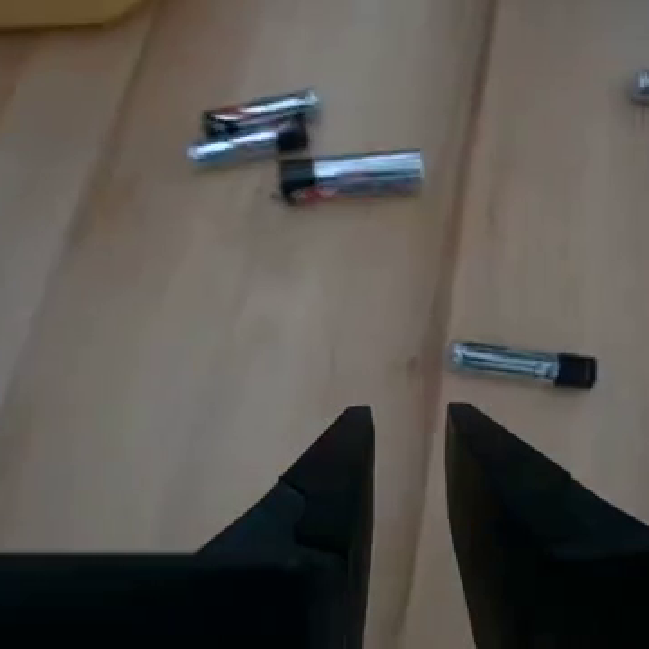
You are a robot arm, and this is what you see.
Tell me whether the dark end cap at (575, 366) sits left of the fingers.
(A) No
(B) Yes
A
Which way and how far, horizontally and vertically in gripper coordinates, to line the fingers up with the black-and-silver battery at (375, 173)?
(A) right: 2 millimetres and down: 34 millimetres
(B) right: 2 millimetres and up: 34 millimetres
B
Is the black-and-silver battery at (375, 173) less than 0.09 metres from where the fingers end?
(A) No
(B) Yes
A
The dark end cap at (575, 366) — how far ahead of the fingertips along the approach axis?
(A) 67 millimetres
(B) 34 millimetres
A
